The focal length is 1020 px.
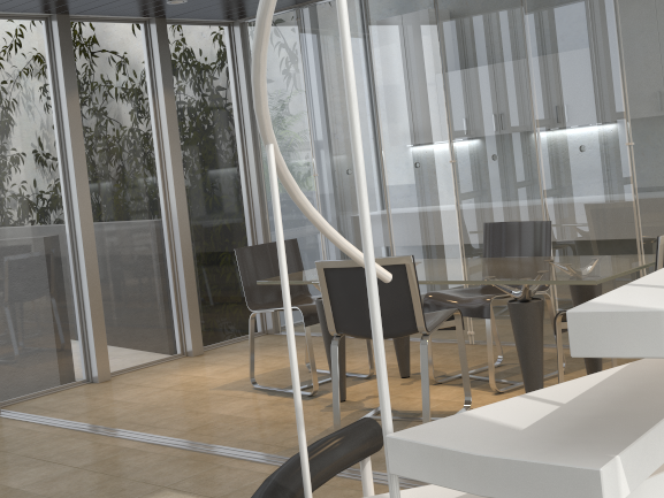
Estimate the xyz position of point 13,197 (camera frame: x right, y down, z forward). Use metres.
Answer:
(-2.23, -0.36, 7.05)

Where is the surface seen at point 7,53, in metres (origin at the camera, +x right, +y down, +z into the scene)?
(-2.29, -1.38, 7.03)

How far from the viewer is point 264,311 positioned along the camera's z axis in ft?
21.4

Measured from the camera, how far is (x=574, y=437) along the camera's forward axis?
1456 millimetres

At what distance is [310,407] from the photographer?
6.04 meters

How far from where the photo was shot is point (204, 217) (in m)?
8.37

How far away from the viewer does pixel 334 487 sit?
14.9 ft

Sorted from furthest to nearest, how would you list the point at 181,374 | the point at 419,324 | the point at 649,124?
the point at 181,374 > the point at 649,124 > the point at 419,324

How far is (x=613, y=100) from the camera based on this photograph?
6.47 meters

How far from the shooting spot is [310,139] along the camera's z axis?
8.19 m

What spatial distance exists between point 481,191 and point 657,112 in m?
1.38

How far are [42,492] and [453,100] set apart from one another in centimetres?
395

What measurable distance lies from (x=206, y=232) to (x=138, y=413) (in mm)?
2356

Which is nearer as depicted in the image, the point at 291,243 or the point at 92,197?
the point at 291,243

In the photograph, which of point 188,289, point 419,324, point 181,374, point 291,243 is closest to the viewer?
point 419,324

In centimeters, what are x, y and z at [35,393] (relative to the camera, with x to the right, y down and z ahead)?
(-209, 102, 715)

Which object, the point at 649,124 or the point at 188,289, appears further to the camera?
the point at 188,289

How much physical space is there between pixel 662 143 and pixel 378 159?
225cm

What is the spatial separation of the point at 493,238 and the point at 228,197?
110 inches

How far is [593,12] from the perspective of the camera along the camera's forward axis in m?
6.48

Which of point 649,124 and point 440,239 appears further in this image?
point 440,239

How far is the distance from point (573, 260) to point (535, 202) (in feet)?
4.62

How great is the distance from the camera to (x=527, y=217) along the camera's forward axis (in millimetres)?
7040
